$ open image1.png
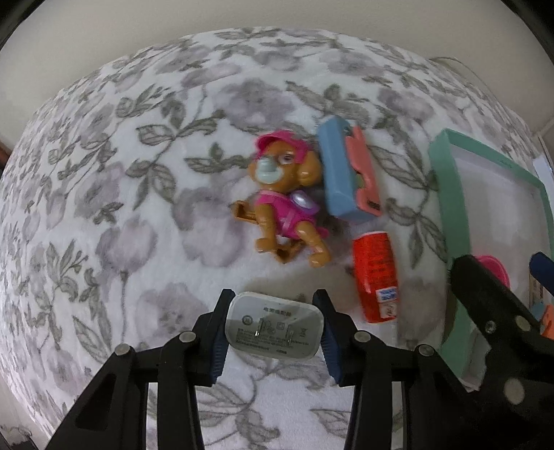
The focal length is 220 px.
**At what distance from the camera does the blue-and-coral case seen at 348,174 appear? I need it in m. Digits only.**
0.122

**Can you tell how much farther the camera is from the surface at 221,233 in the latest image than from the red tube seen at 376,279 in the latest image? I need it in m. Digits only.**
0.033

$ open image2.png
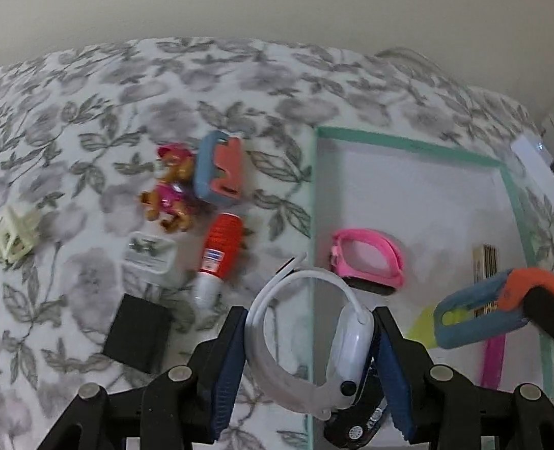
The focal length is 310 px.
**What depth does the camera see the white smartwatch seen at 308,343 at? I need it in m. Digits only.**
0.223

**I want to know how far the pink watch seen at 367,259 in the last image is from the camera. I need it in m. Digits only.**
0.255

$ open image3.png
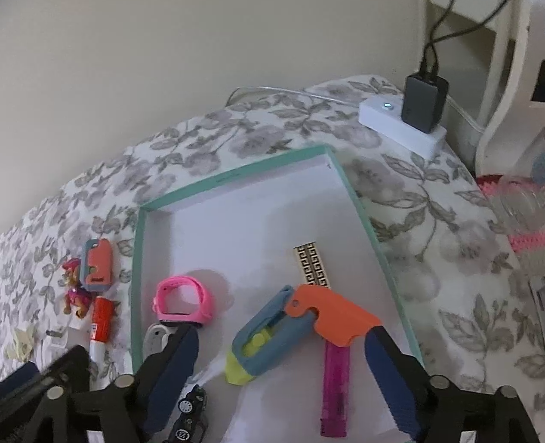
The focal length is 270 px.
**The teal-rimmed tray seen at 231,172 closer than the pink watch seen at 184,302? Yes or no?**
No.

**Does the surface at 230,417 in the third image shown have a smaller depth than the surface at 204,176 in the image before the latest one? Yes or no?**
Yes.

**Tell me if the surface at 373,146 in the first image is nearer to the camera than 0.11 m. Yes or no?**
No.

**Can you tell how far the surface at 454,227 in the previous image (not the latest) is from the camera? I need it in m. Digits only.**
0.275

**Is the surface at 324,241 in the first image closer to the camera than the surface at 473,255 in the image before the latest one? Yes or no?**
Yes.

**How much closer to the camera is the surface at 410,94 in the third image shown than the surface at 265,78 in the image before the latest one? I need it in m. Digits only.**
0.119

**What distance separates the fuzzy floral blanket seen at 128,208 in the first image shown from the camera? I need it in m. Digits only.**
0.155

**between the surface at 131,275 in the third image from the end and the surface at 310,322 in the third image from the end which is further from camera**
surface at 131,275 in the third image from the end

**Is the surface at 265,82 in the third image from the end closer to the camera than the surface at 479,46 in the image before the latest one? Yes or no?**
Yes.

